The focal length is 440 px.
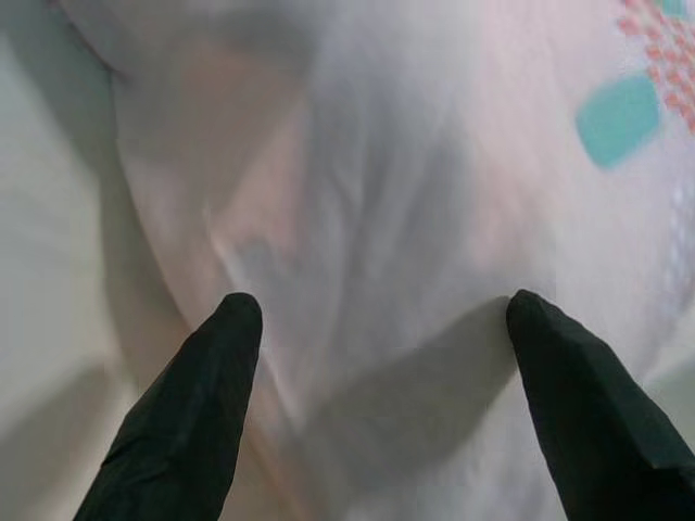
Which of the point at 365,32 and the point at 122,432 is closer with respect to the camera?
the point at 122,432

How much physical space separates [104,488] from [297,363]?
6.5cm

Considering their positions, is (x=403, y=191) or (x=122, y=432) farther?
(x=403, y=191)

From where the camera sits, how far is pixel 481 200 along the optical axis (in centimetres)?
10.6

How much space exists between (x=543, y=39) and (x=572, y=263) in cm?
6.2

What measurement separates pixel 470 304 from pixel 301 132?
0.06 metres

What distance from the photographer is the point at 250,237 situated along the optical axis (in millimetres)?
126

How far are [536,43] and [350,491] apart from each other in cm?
13.2

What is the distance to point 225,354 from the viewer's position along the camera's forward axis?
8.2 centimetres

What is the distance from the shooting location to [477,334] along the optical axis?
110mm

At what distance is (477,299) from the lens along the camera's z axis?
4.24 inches

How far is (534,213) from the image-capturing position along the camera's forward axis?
0.359 ft

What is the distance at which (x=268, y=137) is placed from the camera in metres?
0.12

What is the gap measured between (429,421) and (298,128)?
8.1cm

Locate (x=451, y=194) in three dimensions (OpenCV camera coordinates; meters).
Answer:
(0.024, -0.015, 0.106)

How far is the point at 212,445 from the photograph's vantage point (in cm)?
7.1

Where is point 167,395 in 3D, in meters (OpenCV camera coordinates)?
(-0.029, 0.022, 0.070)

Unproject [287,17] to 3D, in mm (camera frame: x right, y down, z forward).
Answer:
(-16, -59, 107)

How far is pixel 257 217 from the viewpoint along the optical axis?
124 millimetres

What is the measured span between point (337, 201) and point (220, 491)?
68mm

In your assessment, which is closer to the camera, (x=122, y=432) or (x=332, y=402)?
(x=122, y=432)
